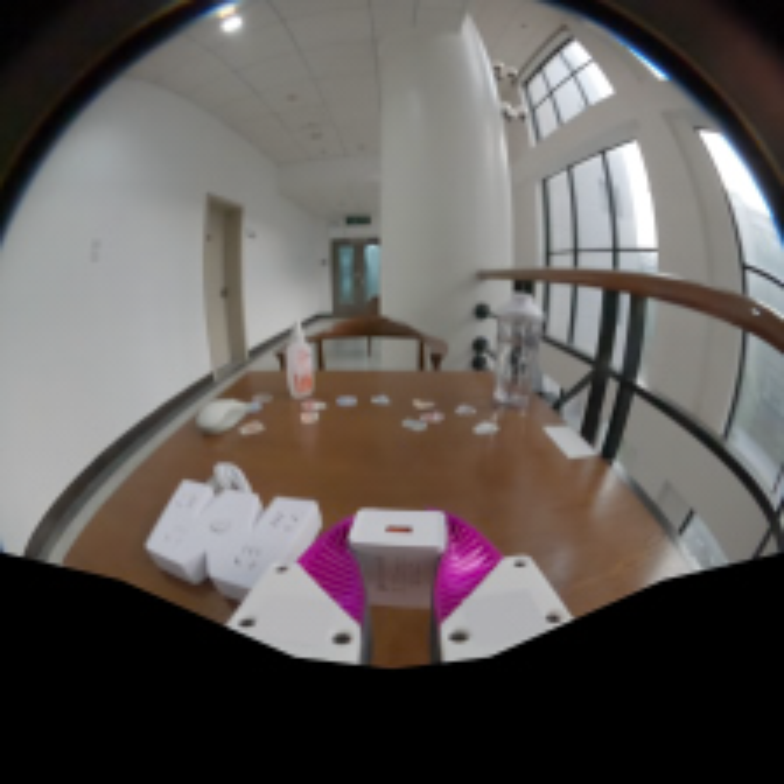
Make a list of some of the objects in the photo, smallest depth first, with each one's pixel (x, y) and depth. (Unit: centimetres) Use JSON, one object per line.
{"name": "white power strip", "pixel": [288, 614], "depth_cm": 6.7}
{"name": "white power strip", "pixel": [516, 603], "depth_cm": 6.8}
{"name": "white power strip", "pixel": [194, 519], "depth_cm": 22.4}
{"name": "white power strip", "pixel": [288, 526], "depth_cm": 23.6}
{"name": "white paper card", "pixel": [565, 439], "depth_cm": 44.1}
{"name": "white computer mouse", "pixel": [222, 414], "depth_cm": 45.2}
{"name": "clear plastic bottle", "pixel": [519, 323], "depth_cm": 49.2}
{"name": "white squeeze bottle", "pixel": [299, 355], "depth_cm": 56.6}
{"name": "wooden chair", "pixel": [435, 351], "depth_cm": 101.4}

